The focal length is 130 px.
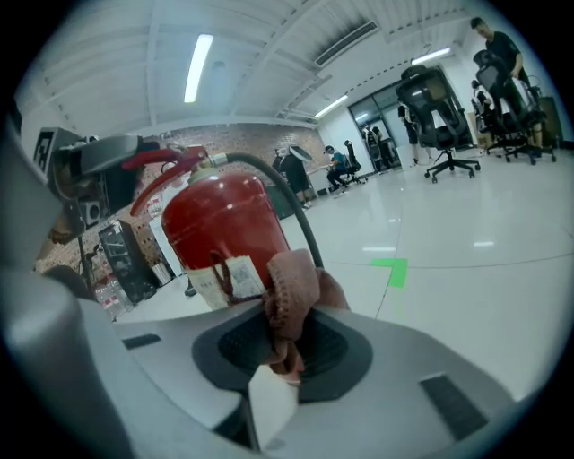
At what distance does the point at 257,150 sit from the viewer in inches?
113.69

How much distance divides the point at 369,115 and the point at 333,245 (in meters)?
5.16

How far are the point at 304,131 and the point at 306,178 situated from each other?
2.84 meters

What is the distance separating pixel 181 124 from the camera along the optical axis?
1847mm

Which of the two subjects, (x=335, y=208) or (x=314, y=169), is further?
(x=314, y=169)

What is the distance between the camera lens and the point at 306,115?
355.8 cm

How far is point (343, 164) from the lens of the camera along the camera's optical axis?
3146mm

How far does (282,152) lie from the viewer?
218.6 centimetres

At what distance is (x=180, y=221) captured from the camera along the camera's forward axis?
0.306 feet

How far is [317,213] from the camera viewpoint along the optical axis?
176.3cm

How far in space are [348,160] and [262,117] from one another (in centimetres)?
256.0

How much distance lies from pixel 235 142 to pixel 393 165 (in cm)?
458.7

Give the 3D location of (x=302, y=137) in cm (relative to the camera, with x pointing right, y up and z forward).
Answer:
(54.0, 293.8, 393.3)

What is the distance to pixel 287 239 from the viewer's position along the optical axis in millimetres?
1211

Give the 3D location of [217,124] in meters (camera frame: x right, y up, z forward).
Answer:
(-1.476, 2.224, 2.307)

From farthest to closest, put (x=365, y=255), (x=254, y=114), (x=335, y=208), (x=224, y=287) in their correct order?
1. (x=254, y=114)
2. (x=335, y=208)
3. (x=365, y=255)
4. (x=224, y=287)

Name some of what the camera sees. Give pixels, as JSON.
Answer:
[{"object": "reddish-brown cloth", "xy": [293, 280]}]

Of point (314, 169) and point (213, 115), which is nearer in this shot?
point (213, 115)
